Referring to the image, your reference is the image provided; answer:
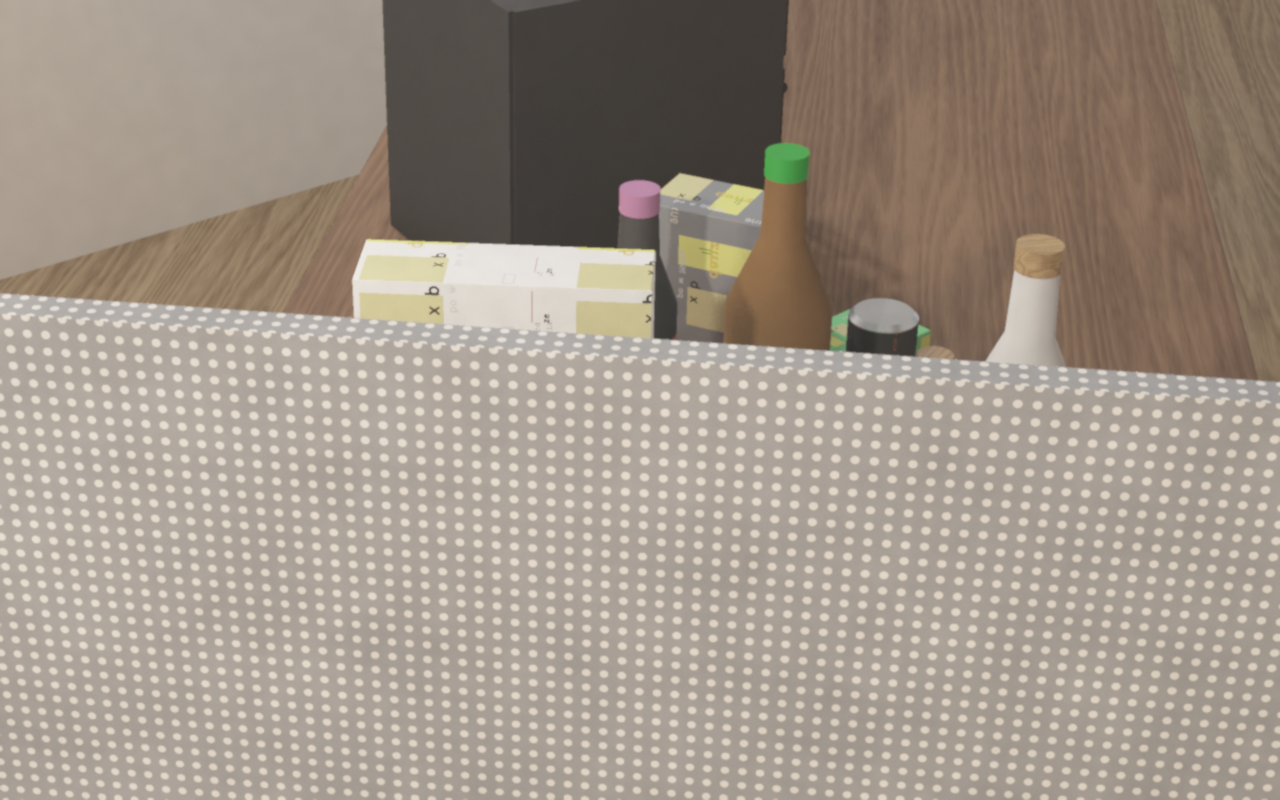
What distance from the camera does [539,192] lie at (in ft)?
6.248

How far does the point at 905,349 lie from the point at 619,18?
399 mm

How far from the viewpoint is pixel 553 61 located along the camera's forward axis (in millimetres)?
1855

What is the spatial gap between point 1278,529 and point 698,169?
1041 millimetres

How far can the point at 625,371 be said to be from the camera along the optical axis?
39.47 inches

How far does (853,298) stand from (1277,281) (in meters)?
2.108

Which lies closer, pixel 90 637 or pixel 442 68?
pixel 90 637

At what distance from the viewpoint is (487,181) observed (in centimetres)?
192.6

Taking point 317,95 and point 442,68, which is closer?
point 442,68

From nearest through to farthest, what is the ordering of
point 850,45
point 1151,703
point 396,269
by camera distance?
point 1151,703 < point 396,269 < point 850,45

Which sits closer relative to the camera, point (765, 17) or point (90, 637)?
point (90, 637)

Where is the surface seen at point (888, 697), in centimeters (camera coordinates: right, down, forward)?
(11.8, 14.2, 107.2)

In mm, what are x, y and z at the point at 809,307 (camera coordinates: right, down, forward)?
(117, -64, 1557)

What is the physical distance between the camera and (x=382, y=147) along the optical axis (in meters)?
2.293

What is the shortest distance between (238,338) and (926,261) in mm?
1160

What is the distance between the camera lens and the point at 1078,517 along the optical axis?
1.013 metres

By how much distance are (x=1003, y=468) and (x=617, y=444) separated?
17.3 centimetres

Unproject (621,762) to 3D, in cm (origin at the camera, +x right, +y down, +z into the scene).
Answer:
(-0.9, 17.8, 110.9)

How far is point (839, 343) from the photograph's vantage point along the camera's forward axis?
1772 millimetres

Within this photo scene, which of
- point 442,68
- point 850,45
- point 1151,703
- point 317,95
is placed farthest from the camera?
point 317,95

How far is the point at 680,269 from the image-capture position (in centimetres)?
178.0

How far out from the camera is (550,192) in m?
1.911

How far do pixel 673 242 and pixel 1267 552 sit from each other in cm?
82.5
